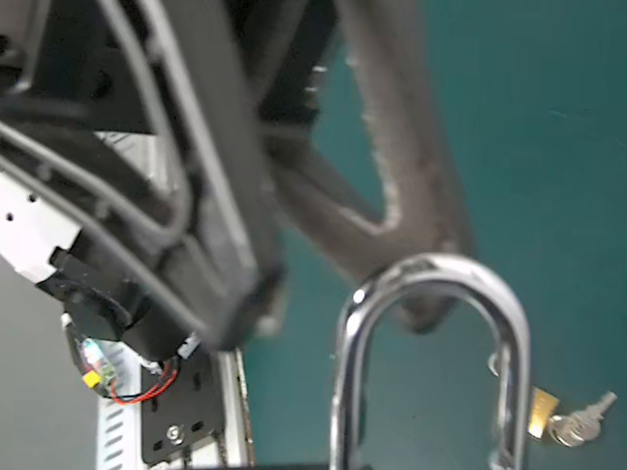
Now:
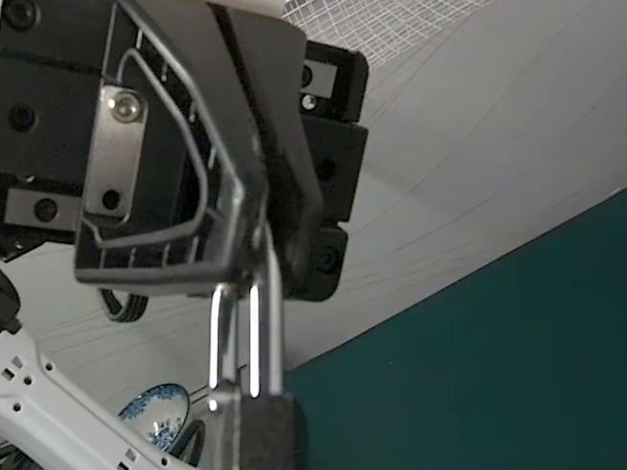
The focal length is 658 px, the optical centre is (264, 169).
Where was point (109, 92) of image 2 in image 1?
moved
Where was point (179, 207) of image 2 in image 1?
moved
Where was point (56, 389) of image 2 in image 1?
out of view
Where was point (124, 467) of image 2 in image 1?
out of view
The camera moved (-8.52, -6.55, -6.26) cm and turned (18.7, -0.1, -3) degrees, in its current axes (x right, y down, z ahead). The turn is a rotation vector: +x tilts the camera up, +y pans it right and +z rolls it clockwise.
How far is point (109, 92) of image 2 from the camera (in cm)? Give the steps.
Match in image 1: it moved, so can't triangulate
Estimated depth ~ 14.9 cm
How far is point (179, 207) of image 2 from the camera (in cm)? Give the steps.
Match in image 1: it moved, so can't triangulate
Estimated depth ~ 15.0 cm
